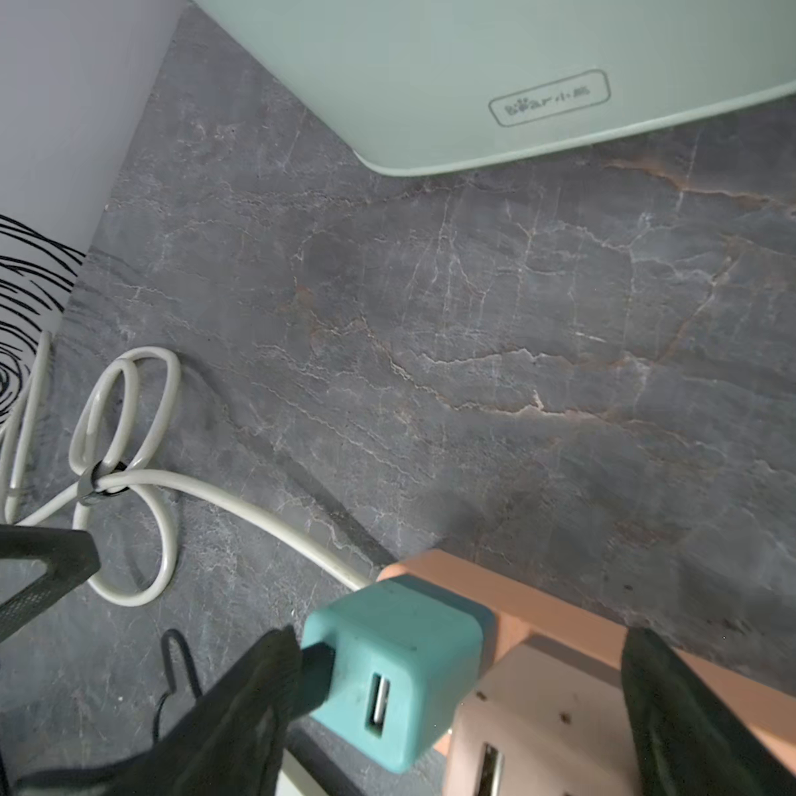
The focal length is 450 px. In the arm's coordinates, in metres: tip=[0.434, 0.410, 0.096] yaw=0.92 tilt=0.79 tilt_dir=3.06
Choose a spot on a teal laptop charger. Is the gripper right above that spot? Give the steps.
Teal laptop charger: at (408, 663)
Where the gripper would land: (566, 581)
Error right in the picture ≈ -0.013 m
Error up in the picture ≈ -0.004 m
Picture right, in the arm's axes = (cos(yaw), sin(yaw)) = (cos(0.92), sin(0.92)) = (0.606, 0.796)
Picture up, in the arm's axes = (-sin(yaw), cos(yaw)) = (-0.796, 0.606)
Move = error right · picture right + error up · picture up = -0.013 · (0.606, 0.796) + (-0.004) · (-0.796, 0.606) = (-0.005, -0.013) m
Target = tip + move = (0.434, 0.410) + (-0.005, -0.013) = (0.429, 0.397) m
Distance to move = √((-0.005)² + (-0.013)²) = 0.014 m
Lined up (within 0.02 m)? 0.014 < 0.02, so yes
